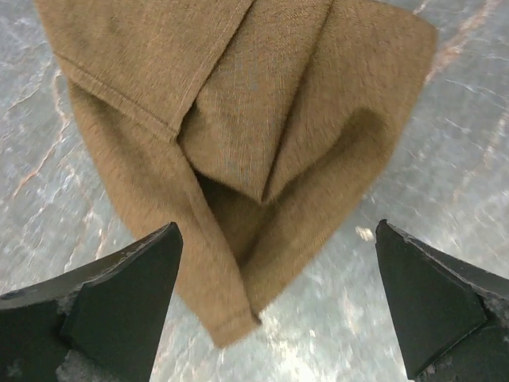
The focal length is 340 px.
Tell me whether the jaws would still fall short of the cloth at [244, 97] once pushed 4.7 centimetres along their axis. True or false?
Answer: True.
In this picture, the cloth is left of the gripper or right?
Answer: Left.
